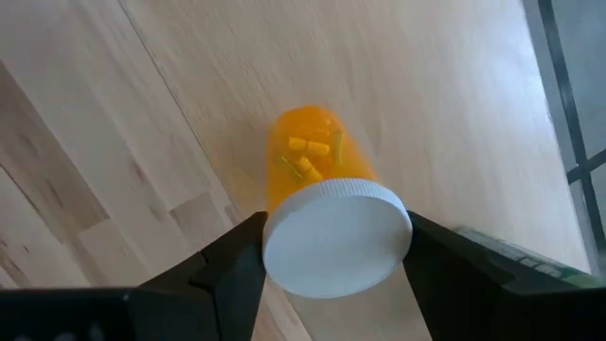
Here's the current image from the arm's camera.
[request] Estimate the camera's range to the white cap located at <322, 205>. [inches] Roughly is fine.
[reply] 3
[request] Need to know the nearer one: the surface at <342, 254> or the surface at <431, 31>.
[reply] surface at <342, 254>
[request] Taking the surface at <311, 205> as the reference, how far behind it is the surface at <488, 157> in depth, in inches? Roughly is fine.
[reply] 3
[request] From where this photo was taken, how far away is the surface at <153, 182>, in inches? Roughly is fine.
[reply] 10
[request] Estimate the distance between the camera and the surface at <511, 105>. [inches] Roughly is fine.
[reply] 6
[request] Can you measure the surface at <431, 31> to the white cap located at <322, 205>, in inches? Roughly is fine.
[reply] 5
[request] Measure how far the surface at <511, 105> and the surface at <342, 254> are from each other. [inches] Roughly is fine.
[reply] 5
